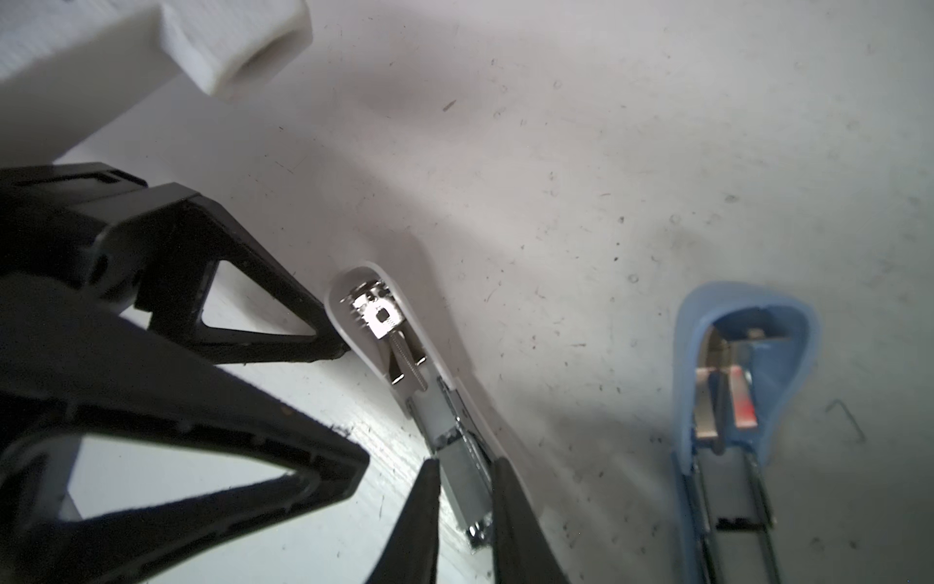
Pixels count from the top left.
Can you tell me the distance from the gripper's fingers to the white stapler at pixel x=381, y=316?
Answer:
6.6 centimetres.
